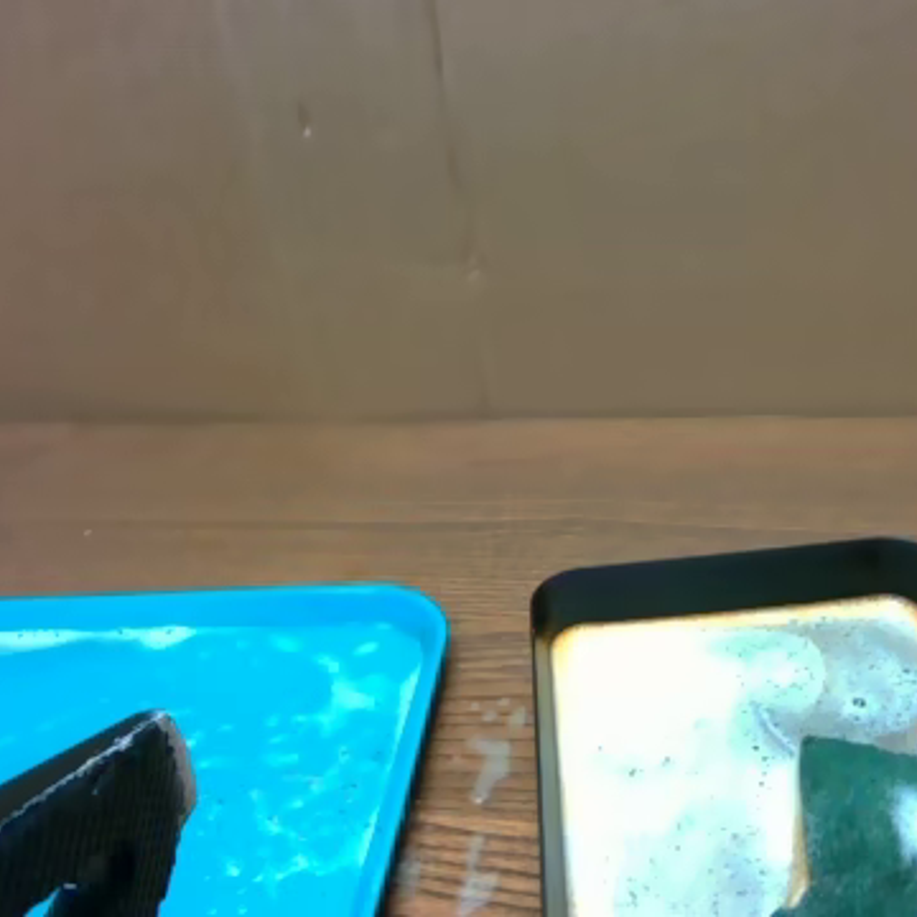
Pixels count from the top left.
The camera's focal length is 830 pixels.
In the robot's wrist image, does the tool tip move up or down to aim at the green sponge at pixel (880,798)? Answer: I'd say down.
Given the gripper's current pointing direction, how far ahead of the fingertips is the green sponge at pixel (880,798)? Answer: Something like 5.0 inches.
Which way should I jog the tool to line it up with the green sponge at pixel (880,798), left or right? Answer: Right for the green sponge at pixel (880,798).
